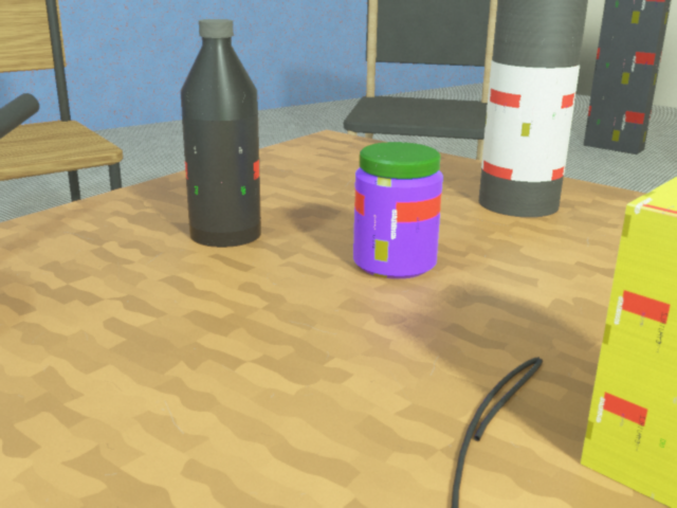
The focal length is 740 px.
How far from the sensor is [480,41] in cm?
233.6

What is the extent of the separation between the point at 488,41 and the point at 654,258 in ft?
6.926

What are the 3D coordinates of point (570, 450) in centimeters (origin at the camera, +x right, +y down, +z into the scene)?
(13.3, 11.2, 42.2)

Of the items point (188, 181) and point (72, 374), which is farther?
point (188, 181)

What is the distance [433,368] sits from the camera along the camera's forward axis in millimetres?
500

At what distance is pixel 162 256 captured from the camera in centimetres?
66.9

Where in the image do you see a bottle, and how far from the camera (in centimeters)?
[221,143], 65.3 centimeters

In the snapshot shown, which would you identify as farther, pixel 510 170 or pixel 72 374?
pixel 510 170

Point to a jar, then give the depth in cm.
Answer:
(397, 210), 60.2 cm

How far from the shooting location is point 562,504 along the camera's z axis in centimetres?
38.1

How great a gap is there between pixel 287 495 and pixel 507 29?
525mm

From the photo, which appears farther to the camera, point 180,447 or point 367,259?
point 367,259

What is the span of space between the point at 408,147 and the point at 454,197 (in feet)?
0.721

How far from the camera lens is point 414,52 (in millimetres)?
2384

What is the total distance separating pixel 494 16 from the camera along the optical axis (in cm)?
228.8

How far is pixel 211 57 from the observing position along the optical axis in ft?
2.101

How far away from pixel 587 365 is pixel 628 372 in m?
0.137

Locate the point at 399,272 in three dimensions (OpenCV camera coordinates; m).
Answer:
(0.052, 0.016, 0.624)

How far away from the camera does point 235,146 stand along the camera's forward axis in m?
0.658
